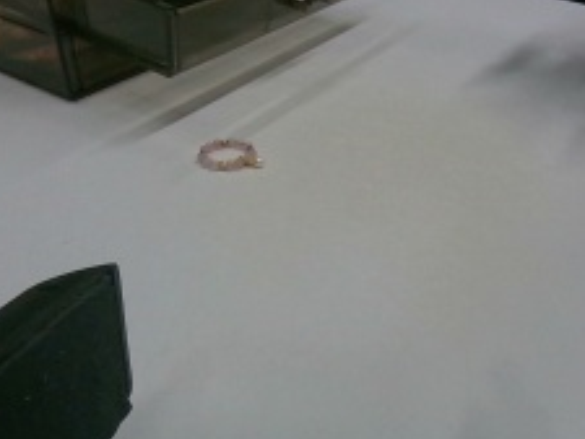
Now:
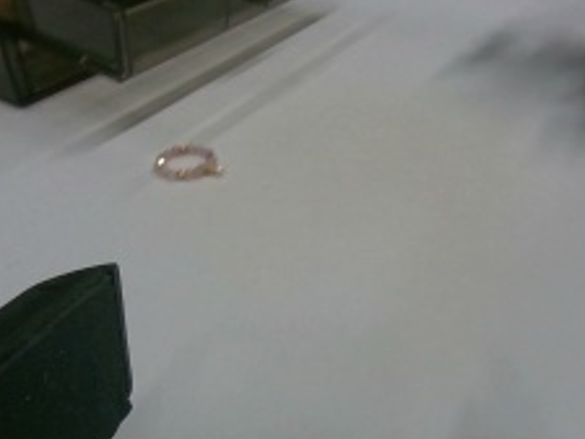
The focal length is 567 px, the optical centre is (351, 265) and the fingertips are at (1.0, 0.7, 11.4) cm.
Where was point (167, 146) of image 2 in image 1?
[209, 139]
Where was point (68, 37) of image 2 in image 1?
[121, 35]
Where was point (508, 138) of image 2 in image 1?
[534, 144]
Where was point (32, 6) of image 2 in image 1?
[88, 6]
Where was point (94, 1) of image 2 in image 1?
[148, 1]
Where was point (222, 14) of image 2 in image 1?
[263, 18]
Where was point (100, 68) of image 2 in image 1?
[150, 65]
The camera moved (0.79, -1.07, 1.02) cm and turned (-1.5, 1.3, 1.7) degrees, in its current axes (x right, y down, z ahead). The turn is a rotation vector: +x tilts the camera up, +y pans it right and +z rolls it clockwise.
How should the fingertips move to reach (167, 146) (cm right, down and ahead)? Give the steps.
In image 1: (209, 139)
Lens distortion: small
Without the rotation = (209, 139) rotated by (1.5, -1.3, -1.7) degrees = (190, 127)
Shift in x = 190 − 167 = 23 px
Pixels from centre = 190 − 351 = -161 px
Depth = (focal length × move right − pixels from centre × move ahead) ÷ shift = (567 × 0.79 − (-161) × 1.02) ÷ 23 = (447.93 − (-164.22)) ÷ 23 = 612.15 ÷ 23 = 26.6 cm
Right of the camera = (x − centre x) × depth ÷ focal length = (167 − 351) × 26.6 ÷ 567 = -8.6 cm
Down from the camera = (y − centre y) × depth ÷ focal length = (146 − 265) × 26.6 ÷ 567 = -5.6 cm
From the fingertips = (right, down, depth) − fingertips = (-8.6, -5.6, 26.6) − (1.0, 0.7, 11.4) = (-9.6, -6.3, 15.2) cm
Between the fingers? no
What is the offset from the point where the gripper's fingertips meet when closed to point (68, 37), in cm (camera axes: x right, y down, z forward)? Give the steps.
In image 1: (121, 35)
Lens distortion: small
Without the rotation = (121, 35) rotated by (1.5, -1.3, -1.7) degrees = (96, 22)
Shift in x = 96 − 68 = 28 px
Pixels from centre = 96 − 351 = -255 px
Depth = (focal length × move right − pixels from centre × move ahead) ÷ shift = (567 × 0.79 − (-255) × 1.02) ÷ 28 = (447.93 − (-260.1)) ÷ 28 = 708.03 ÷ 28 = 25.3 cm
Right of the camera = (x − centre x) × depth ÷ focal length = (68 − 351) × 25.3 ÷ 567 = -12.6 cm
Down from the camera = (y − centre y) × depth ÷ focal length = (37 − 265) × 25.3 ÷ 567 = -10.2 cm
From the fingertips = (right, down, depth) − fingertips = (-12.6, -10.2, 25.3) − (1.0, 0.7, 11.4) = (-13.6, -10.9, 13.9) cm
Between the fingers? no
